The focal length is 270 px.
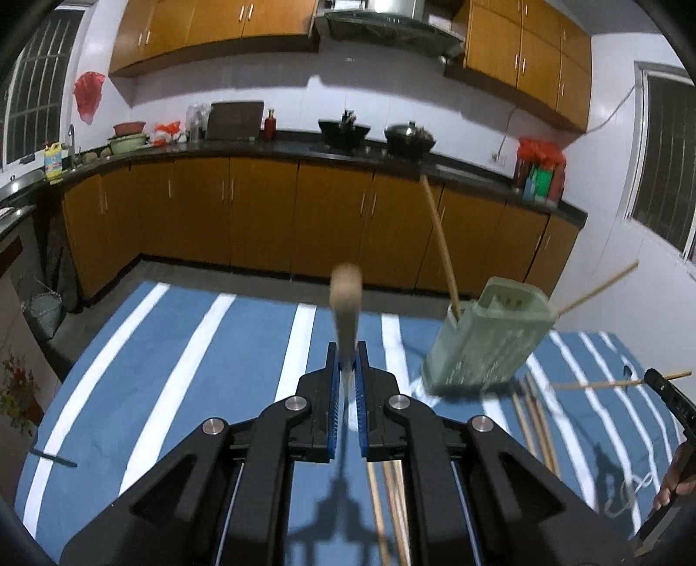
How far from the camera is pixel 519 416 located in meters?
0.274

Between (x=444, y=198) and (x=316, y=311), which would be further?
(x=444, y=198)

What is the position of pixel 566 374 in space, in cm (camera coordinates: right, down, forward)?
(40.8, 17.0, 35.2)

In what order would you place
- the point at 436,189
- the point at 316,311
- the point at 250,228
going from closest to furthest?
the point at 316,311, the point at 436,189, the point at 250,228

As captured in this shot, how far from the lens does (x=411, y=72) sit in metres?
1.384

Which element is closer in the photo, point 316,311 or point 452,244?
point 316,311

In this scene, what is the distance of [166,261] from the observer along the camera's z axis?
1560mm

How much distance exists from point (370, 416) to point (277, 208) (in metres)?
1.407

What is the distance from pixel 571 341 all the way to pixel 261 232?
1461 mm

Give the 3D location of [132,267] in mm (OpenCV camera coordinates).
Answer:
(-1498, -111, 1437)

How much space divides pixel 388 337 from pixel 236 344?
0.707 feet

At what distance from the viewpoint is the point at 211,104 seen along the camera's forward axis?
4.709 ft

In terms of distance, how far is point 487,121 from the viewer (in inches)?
59.96

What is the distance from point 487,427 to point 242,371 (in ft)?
0.951

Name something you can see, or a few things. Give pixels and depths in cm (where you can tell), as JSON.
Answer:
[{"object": "green holder", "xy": [487, 344], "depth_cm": 25.4}, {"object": "striped blue cloth", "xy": [208, 370], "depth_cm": 28.0}, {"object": "wooden-handled utensil", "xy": [346, 301]}]

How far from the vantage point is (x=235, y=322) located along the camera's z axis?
14.04 inches

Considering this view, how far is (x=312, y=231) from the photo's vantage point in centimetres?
143.5

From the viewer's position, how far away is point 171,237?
1434 millimetres
